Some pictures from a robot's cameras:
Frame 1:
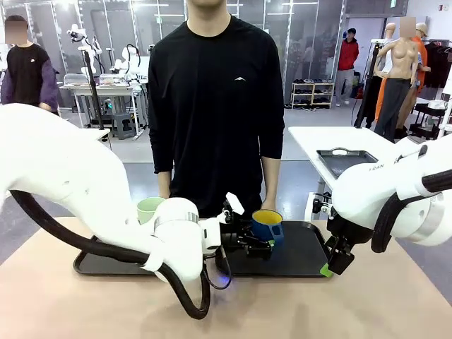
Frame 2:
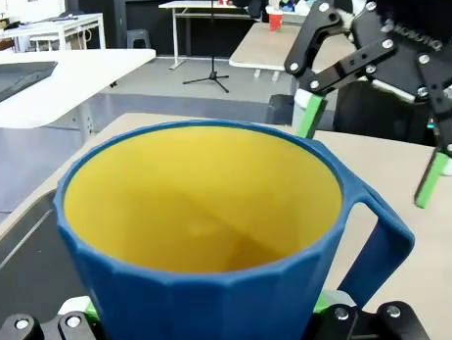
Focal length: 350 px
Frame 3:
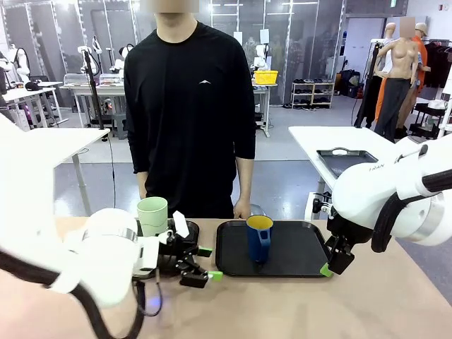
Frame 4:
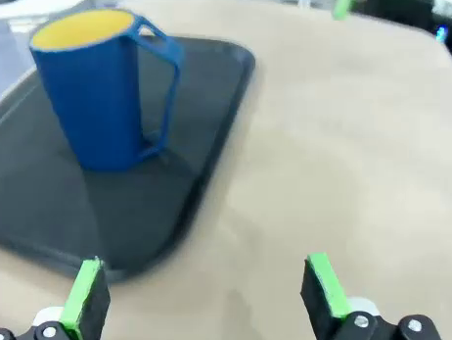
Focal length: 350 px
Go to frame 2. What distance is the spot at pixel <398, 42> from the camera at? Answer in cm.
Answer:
It's about 20 cm away.
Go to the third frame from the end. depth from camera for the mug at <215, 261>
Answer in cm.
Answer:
Maybe 14 cm.
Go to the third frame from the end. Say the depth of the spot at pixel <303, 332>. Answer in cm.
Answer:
Depth: 10 cm.
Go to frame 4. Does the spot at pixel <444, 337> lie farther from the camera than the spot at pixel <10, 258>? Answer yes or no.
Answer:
no
